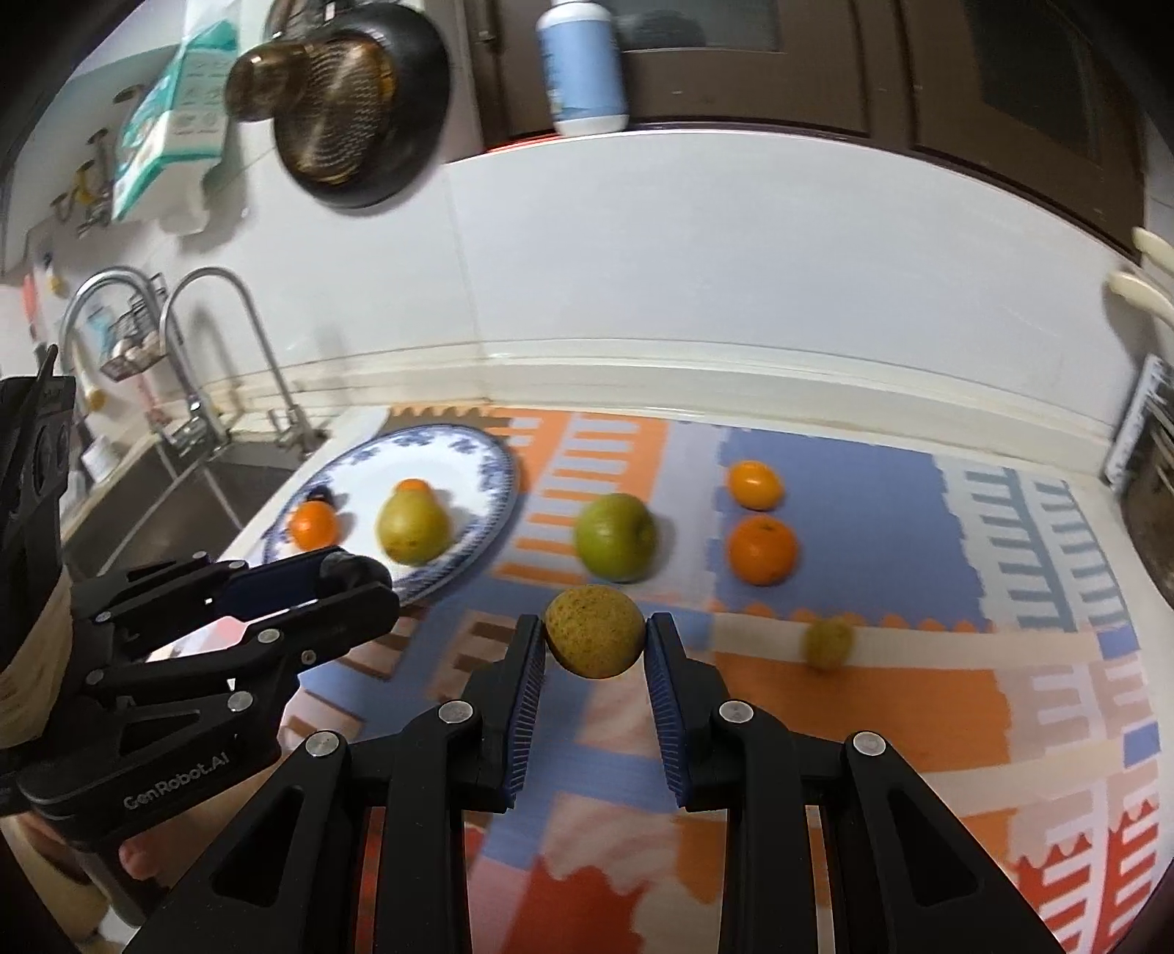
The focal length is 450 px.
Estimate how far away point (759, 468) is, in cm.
28.1
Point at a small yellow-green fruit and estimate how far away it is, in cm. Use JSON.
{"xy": [593, 624], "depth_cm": 11.1}
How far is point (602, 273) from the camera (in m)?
0.345
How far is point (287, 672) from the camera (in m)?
0.100
